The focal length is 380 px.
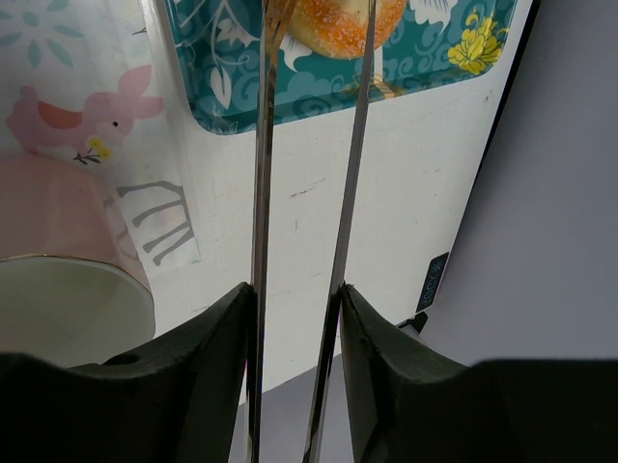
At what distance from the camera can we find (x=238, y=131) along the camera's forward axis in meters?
0.237

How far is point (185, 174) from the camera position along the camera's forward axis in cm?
25.3

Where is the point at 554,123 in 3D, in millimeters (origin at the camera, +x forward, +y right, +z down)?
(361, 237, -110)

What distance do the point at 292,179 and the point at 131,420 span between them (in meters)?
0.267

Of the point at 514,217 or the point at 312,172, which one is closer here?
the point at 312,172

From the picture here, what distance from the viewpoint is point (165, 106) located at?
222 millimetres

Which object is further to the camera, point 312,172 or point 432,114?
point 432,114

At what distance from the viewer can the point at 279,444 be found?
48.2cm

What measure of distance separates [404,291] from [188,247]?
1.039 feet

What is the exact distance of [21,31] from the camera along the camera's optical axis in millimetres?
172

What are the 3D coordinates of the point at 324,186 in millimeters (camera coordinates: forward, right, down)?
(324, 13, -43)

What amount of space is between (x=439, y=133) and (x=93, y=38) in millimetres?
290

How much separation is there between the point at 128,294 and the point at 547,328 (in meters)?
0.435

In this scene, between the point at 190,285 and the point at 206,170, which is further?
the point at 190,285

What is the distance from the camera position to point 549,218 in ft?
1.274

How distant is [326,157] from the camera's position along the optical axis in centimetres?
30.7

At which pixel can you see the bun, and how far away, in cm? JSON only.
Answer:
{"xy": [333, 24], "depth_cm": 20.7}

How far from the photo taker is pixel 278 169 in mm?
290
